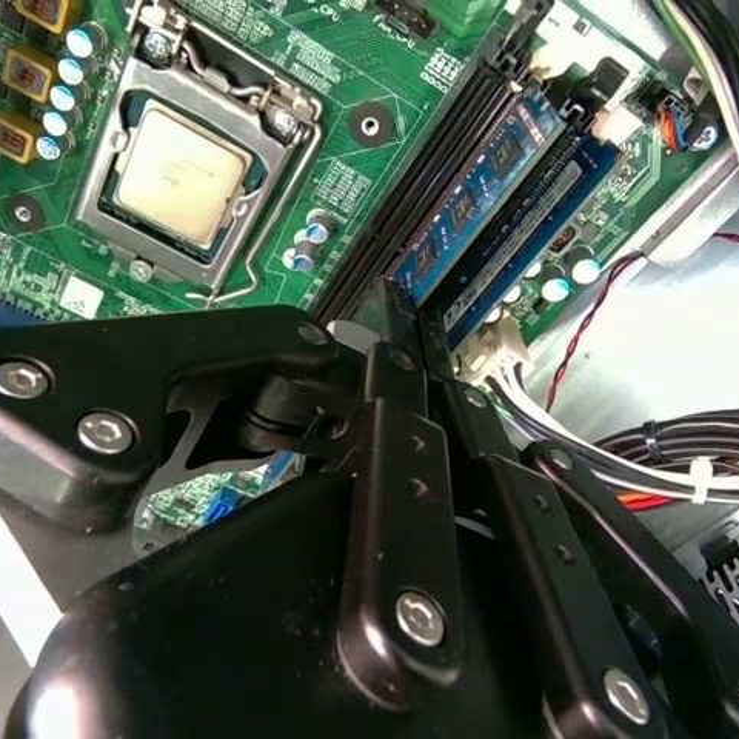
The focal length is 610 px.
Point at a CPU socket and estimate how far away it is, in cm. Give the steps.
Location: (208, 145)
Endpoints: (165, 277), (236, 46)
Size in pixels = sqrt((236 - 165)^2 + (277 - 46)^2) = 242 px
Actual size ≈ 6.9 cm
Depth = focal length * actual size / size in pixels = 610 * 6.9 / 242 = 17.4 cm
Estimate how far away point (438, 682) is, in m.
0.063
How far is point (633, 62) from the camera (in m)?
0.141
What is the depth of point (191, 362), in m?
0.097
